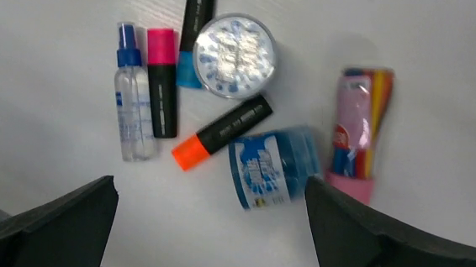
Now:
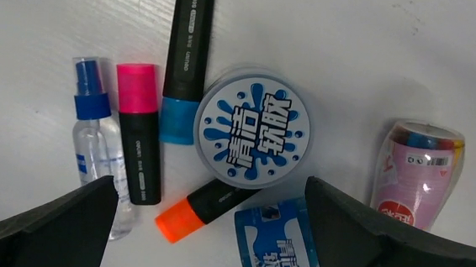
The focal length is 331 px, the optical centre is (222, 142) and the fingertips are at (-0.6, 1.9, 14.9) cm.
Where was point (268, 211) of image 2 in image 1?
[255, 135]
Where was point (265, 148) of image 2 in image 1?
[242, 68]
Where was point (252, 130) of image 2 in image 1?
[233, 54]
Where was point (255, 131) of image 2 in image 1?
[234, 55]
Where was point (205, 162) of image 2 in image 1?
[200, 79]
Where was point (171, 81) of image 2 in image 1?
[184, 39]
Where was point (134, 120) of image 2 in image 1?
[157, 69]
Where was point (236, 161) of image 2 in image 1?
[222, 78]
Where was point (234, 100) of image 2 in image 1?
[219, 33]
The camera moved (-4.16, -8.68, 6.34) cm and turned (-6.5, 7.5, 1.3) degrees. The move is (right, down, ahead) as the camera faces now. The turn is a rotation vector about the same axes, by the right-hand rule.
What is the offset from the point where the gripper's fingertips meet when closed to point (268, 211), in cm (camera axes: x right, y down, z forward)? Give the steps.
Same point in image 1: (255, 135)
Lens distortion: small
Corrected for the turn = (255, 135) rotated by (6.5, -7.5, -1.3) degrees = (211, 97)
Parallax in y = 97 − 211 = -114 px
Pixels from centre = 97 − 142 = -45 px
Depth = (focal length × move down − pixels from centre × move ahead) ÷ parallax = (331 × (-8.68) − (-45) × 6.34) ÷ (-114) = (-2873.08 − (-285.3)) ÷ (-114) = -2587.78 ÷ (-114) = 22.7 cm
Right of the camera = (x − centre x) × depth ÷ focal length = (268 − 222) × 22.7 ÷ 331 = 3.2 cm
Down from the camera = (y − centre y) × depth ÷ focal length = (211 − 142) × 22.7 ÷ 331 = 4.7 cm
Offset = (right, down, depth) − fingertips = (3.2, 4.7, 22.7) − (-0.6, 1.9, 14.9) = (3.8, 2.8, 7.8) cm
Would closing now pinch that exact spot? no
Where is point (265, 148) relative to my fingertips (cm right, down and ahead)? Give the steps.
Same point in image 1: (242, 68)
Lens distortion: small
Corrected for the turn = (242, 68) rotated by (6.5, -7.5, -1.3) degrees = (196, 27)
Parallax in y = 27 − 148 = -121 px
Pixels from centre = 27 − 142 = -115 px
Depth = (focal length × move down − pixels from centre × move ahead) ÷ parallax = (331 × (-8.68) − (-115) × 6.34) ÷ (-121) = (-2873.08 − (-729.1)) ÷ (-121) = -2143.98 ÷ (-121) = 17.7 cm
Right of the camera = (x − centre x) × depth ÷ focal length = (265 − 222) × 17.7 ÷ 331 = 2.3 cm
Down from the camera = (y − centre y) × depth ÷ focal length = (148 − 142) × 17.7 ÷ 331 = 0.3 cm
Offset = (right, down, depth) − fingertips = (2.3, 0.3, 17.7) − (-0.6, 1.9, 14.9) = (2.9, -1.6, 2.8) cm
Would closing now pinch that exact spot? no
